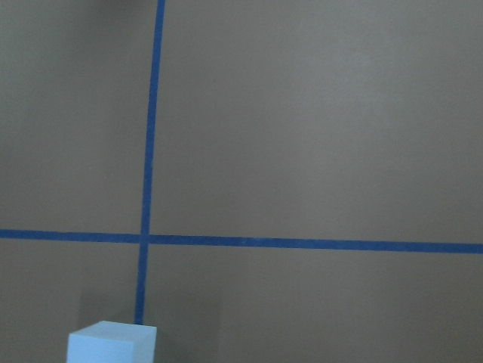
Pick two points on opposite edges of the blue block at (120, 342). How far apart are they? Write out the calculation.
Real span ≈ 7.8 cm
Opposite edges: (69, 342), (155, 342)
Span in pixels = 155 - 69 = 86 px
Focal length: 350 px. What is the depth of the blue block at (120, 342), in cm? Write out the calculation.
Distance from the camera = focal length * real span / span in pixels = 350 * 7.8 / 86 = 31.7 cm
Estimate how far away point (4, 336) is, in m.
0.371
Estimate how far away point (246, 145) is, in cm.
38.5
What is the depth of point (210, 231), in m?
0.372
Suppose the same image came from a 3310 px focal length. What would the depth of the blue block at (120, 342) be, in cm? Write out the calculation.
Distance from the camera = focal length * real span / span in pixels = 3310 * 7.8 / 86 = 300.2 cm
